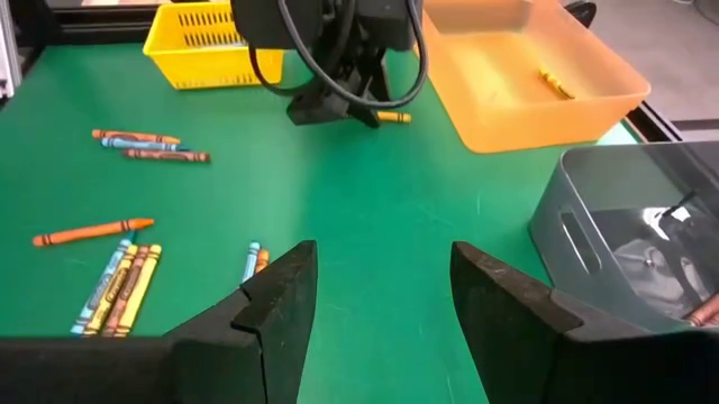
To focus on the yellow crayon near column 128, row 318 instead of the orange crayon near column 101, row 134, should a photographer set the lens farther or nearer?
nearer
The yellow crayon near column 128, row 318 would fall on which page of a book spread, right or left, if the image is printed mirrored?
right
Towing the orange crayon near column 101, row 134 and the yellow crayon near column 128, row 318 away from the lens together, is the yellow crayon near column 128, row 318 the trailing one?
yes
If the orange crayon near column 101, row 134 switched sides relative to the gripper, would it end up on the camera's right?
yes
